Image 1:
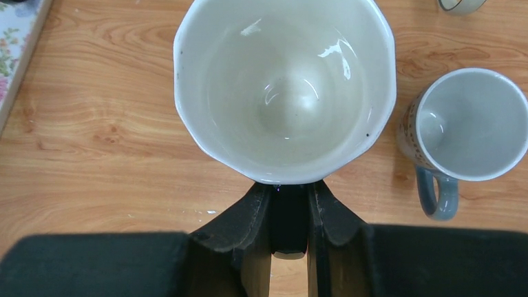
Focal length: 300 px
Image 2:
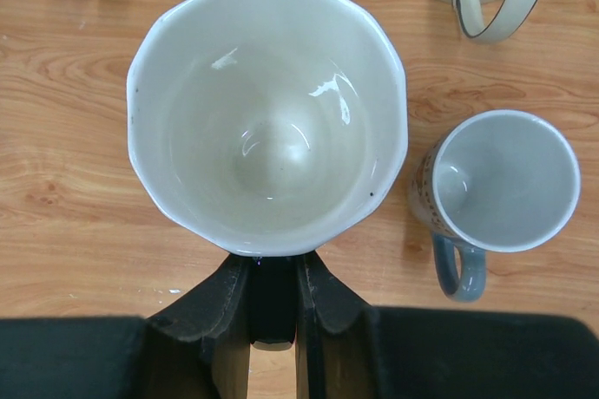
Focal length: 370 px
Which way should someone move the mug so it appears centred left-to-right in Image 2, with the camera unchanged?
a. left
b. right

a.

